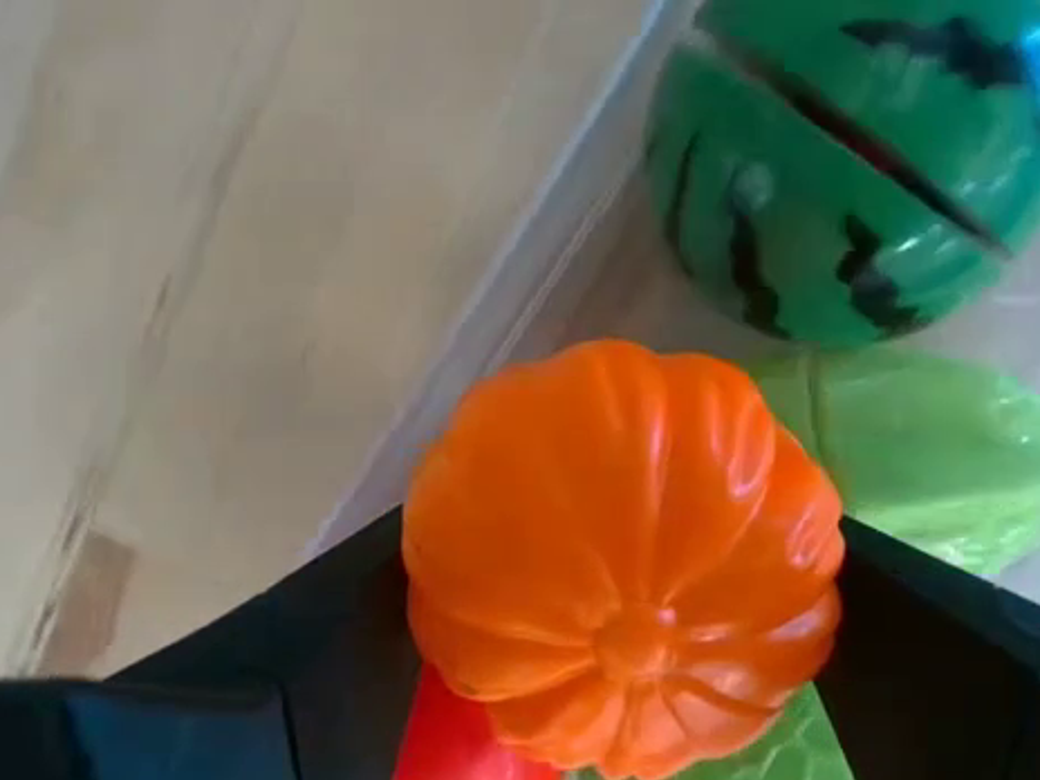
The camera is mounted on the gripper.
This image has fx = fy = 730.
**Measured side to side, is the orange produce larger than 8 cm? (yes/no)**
No

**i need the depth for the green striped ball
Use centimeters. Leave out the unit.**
9.7

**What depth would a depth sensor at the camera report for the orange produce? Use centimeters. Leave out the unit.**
7.4

